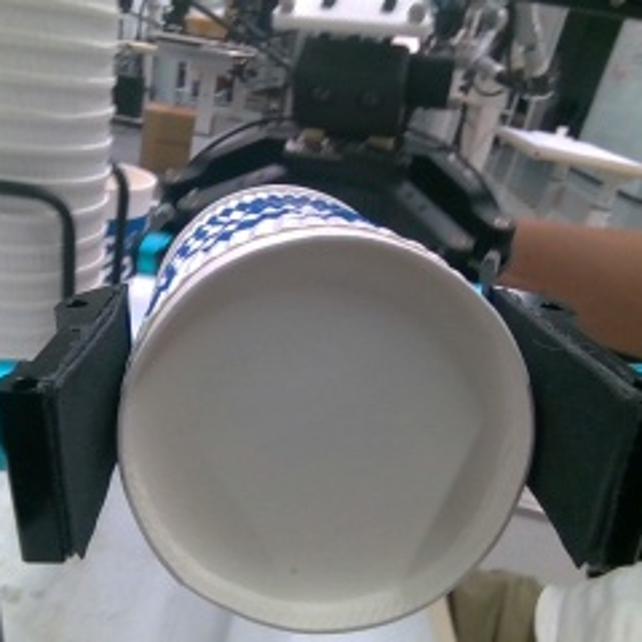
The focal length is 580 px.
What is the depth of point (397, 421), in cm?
8.1
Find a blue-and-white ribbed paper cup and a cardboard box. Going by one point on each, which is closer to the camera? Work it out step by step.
Blue-and-white ribbed paper cup: pixel (327, 415), depth ≈ 8.0 cm
Cardboard box: pixel (169, 121), depth ≈ 320.1 cm
Compare the depths: 8.0 < 320.1
Answer: blue-and-white ribbed paper cup
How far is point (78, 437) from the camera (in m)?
0.077
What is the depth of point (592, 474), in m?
0.072
